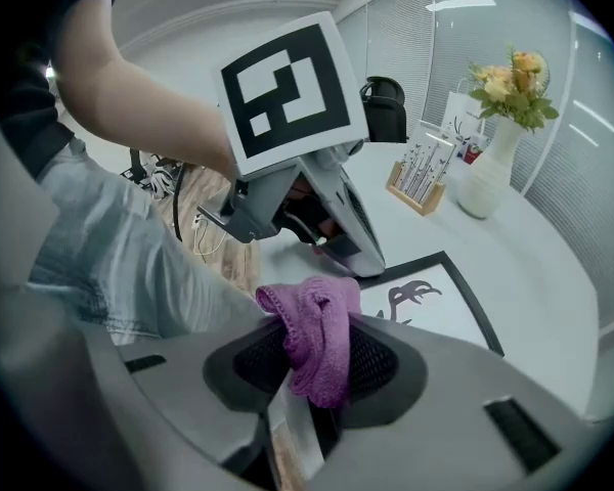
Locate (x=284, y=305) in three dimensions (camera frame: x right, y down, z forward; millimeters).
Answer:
(-14, 38, 94)

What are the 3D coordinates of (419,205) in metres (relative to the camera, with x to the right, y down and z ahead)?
(0.194, -0.070, 0.225)

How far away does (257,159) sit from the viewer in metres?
0.065

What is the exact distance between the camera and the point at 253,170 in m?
0.068

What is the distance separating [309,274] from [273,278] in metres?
0.041

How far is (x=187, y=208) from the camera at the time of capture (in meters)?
1.709

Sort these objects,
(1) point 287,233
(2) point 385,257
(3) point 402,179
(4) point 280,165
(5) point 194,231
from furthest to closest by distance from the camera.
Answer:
(5) point 194,231, (3) point 402,179, (1) point 287,233, (2) point 385,257, (4) point 280,165

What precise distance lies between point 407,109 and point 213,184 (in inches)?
103.09

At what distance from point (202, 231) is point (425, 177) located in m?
1.659

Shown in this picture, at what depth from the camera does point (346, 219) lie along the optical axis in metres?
0.098

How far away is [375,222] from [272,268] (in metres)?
0.160

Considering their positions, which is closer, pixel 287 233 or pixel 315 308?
pixel 315 308

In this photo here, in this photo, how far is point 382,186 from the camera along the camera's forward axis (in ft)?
0.931

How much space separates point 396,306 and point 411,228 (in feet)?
0.434

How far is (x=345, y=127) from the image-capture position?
0.050 meters

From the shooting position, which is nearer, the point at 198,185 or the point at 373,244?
the point at 373,244

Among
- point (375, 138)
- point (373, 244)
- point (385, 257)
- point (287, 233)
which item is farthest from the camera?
point (375, 138)

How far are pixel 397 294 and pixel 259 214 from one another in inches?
5.87

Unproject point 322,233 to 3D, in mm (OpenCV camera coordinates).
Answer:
(12, -9, 112)

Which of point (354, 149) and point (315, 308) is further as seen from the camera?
point (354, 149)

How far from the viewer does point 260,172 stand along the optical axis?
70 mm

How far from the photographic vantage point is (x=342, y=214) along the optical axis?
0.094 meters

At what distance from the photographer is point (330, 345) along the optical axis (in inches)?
2.99
